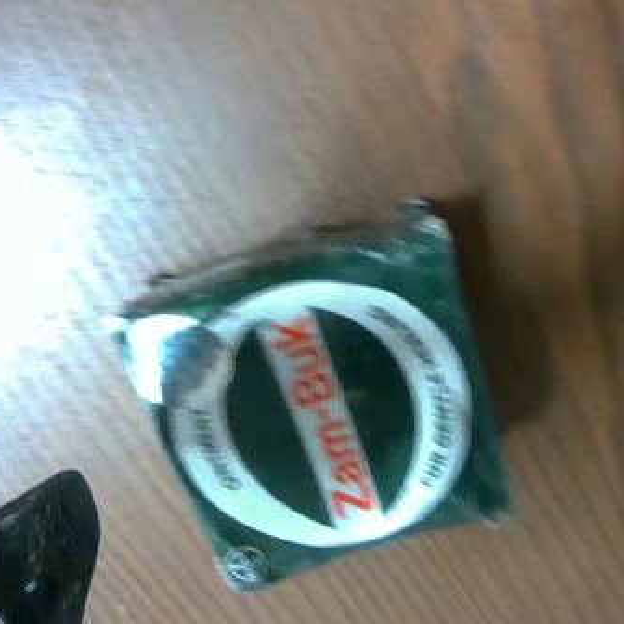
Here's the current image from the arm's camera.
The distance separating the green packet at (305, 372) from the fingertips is 1 in.
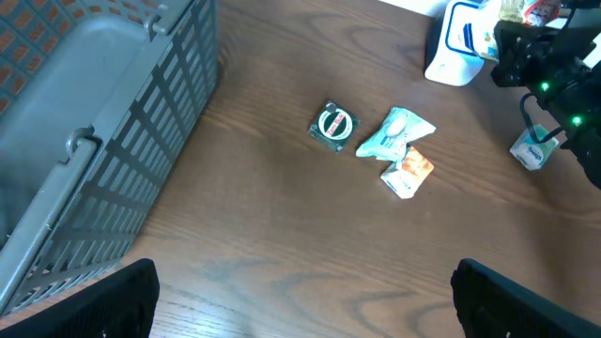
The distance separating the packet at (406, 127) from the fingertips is 18 in.
